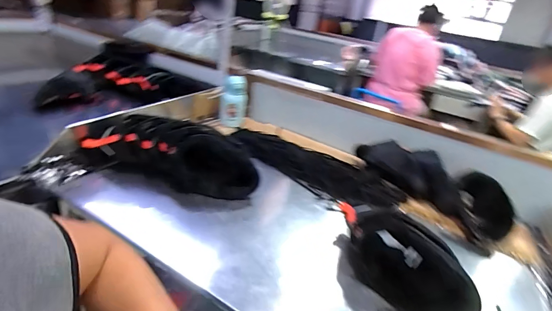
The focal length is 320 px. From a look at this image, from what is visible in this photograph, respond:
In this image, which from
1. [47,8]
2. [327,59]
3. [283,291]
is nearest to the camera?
[283,291]

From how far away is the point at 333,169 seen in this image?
85.1 centimetres

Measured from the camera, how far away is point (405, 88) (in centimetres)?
192.6

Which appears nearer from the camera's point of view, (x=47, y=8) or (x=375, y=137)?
(x=375, y=137)

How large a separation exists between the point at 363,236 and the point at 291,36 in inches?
97.58

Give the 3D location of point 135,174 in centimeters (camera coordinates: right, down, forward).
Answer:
(-34.7, 4.8, 78.8)

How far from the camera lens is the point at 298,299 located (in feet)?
1.759

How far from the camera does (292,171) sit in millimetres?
864

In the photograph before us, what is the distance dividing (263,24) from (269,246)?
248.1cm

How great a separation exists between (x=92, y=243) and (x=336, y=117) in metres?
0.954

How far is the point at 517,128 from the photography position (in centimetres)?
156.6

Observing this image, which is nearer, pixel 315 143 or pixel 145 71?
pixel 315 143

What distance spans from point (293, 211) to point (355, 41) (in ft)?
7.322

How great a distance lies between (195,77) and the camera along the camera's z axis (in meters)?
1.227

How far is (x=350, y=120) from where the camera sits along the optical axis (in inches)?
46.64

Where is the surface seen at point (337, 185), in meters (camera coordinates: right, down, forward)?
(0.156, 0.076, 0.808)

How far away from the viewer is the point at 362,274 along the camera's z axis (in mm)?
600

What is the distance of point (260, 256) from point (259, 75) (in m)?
0.688

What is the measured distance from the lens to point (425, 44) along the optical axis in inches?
74.40

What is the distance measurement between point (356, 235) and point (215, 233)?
27.8 cm

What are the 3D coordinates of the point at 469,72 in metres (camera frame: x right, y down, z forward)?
(1.309, -0.559, 2.153)

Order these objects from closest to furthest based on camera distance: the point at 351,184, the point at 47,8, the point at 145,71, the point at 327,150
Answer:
the point at 351,184 < the point at 327,150 < the point at 145,71 < the point at 47,8

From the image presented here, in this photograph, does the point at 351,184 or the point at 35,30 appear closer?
the point at 351,184
